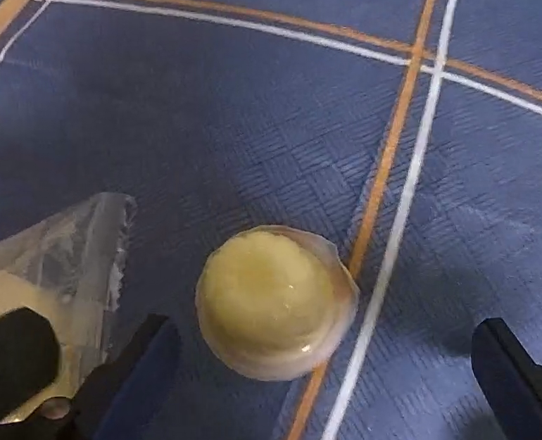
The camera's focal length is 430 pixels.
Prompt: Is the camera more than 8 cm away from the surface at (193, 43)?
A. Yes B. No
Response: A.

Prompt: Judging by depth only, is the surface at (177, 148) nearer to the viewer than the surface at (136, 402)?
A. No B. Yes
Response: A.

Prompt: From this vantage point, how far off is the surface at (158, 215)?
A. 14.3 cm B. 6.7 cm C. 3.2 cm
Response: A.

